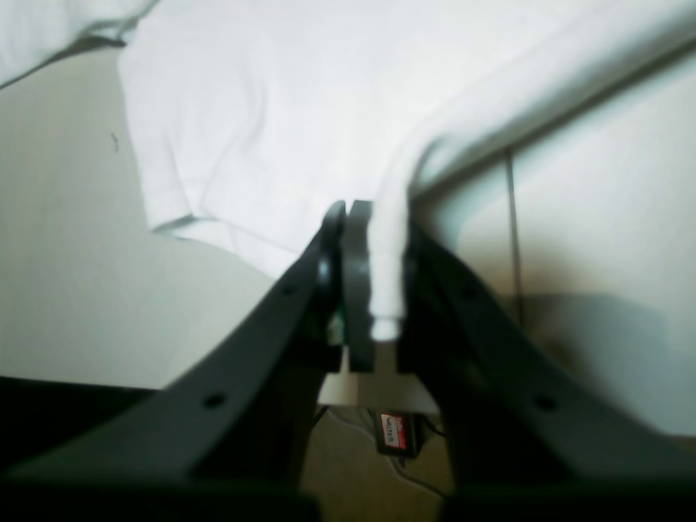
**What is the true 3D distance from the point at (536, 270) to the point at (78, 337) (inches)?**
8.2 in

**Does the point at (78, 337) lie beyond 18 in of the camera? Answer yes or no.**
No

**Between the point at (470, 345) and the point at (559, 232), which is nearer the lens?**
The point at (470, 345)

